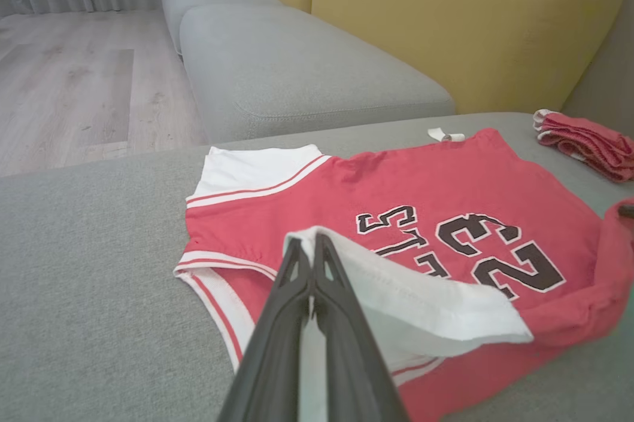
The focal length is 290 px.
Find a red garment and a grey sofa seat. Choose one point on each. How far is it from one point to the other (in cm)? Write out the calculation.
Red garment: pixel (627, 159), depth ≈ 36.6 cm
Grey sofa seat: pixel (289, 77), depth ≈ 61.8 cm
Offset in the image plane ≈ 51.6 cm
Depth offset = 61.8 - 36.6 = 25.2 cm
Total distance = √(offset in the image plane² + depth offset²) = √(51.6² + 25.2²) = 57.4 cm
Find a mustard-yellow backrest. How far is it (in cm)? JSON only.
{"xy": [504, 44], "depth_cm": 62.5}
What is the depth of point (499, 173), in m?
0.35
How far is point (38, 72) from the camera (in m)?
1.45
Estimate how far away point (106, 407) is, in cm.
15.7
